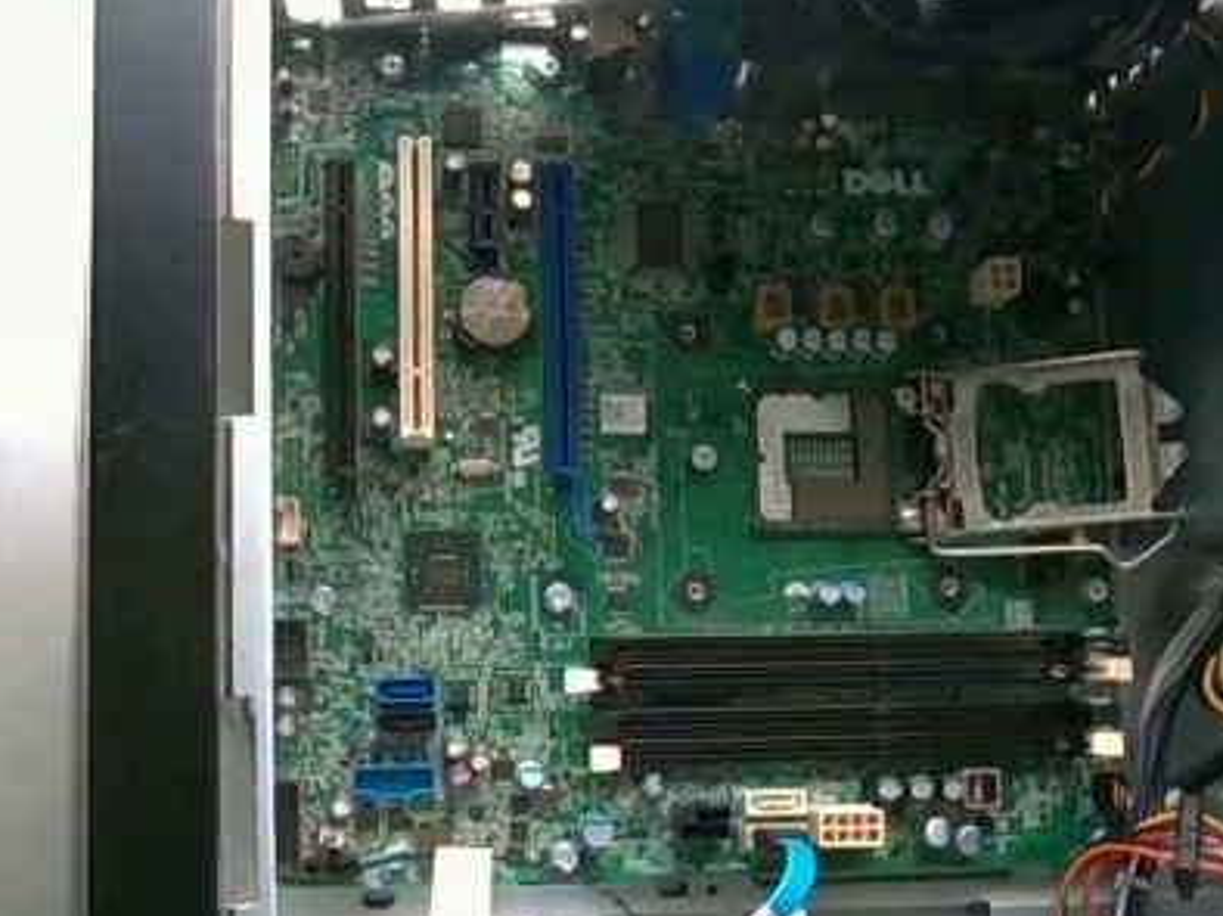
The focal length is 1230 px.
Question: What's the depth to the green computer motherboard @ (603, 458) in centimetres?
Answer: Roughly 35.0 cm.

